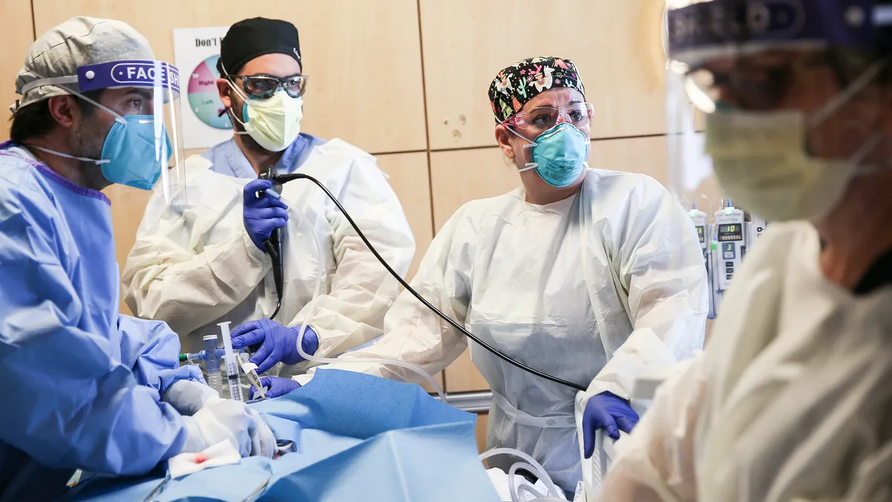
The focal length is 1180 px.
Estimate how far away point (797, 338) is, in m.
1.093
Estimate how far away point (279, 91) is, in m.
2.376
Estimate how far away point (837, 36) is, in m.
1.036
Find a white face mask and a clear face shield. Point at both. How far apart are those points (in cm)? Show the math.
White face mask: pixel (780, 160), depth ≈ 107.3 cm
Clear face shield: pixel (131, 127), depth ≈ 168.2 cm
Offset in the image plane ≈ 75.7 cm
Depth offset = 168.2 − 107.3 = 60.9 cm
Distance = √(offset in the image plane² + depth offset²) = √(75.7² + 60.9²) = 97.2 cm
